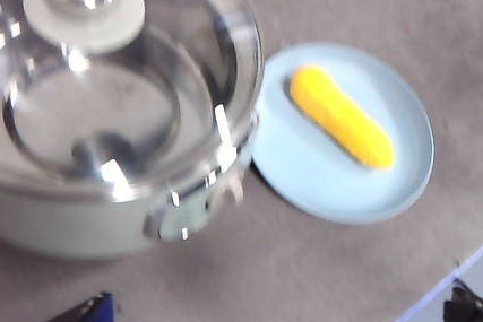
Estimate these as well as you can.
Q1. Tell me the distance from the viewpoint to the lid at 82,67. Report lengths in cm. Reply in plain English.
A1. The lid at 82,67 lies at roughly 45 centimeters from the camera.

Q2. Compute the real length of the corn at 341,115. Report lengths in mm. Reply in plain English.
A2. At its longest, the corn at 341,115 measures roughly 137 millimeters.

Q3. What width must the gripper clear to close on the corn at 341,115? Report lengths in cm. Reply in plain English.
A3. The estimated width of the corn at 341,115 is 4 centimeters.

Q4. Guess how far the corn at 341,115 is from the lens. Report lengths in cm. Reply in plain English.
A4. Relative to the camera, the corn at 341,115 sits at a depth of 50 centimeters.

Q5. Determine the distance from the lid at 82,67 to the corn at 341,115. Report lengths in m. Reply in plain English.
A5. The Euclidean distance from the lid at 82,67 to the corn at 341,115 measures 0.24 meters.

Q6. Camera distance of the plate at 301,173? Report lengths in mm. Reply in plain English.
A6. The plate at 301,173 sits 498 millimeters from the camera.

